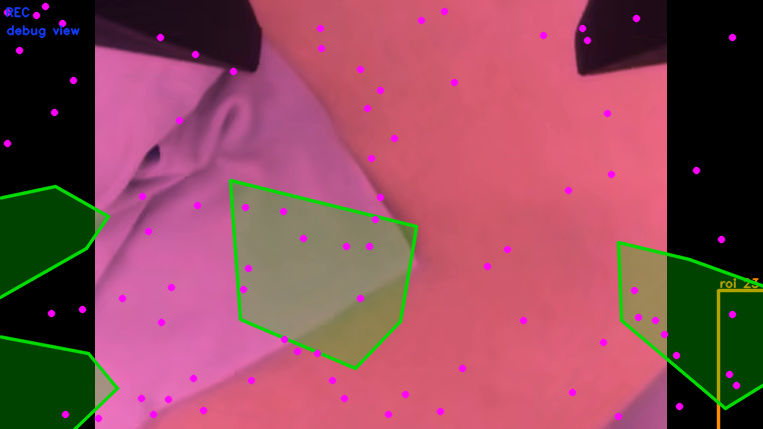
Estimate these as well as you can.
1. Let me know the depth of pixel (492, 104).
Roughly 20.6 cm
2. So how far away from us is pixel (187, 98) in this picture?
Roughly 19.3 cm
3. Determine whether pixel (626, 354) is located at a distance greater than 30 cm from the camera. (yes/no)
No
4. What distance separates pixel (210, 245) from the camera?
Roughly 20.7 cm
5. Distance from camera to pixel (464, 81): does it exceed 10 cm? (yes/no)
Yes
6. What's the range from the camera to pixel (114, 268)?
Roughly 20.5 cm
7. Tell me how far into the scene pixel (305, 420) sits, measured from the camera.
Roughly 23.0 cm
